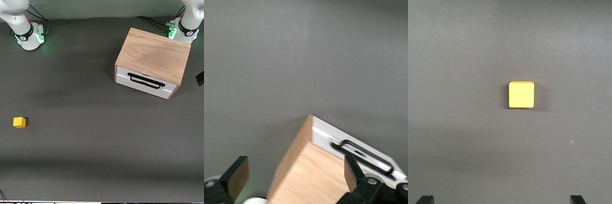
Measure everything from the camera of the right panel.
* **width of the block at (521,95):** 5.4cm
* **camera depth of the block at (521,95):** 46.5cm
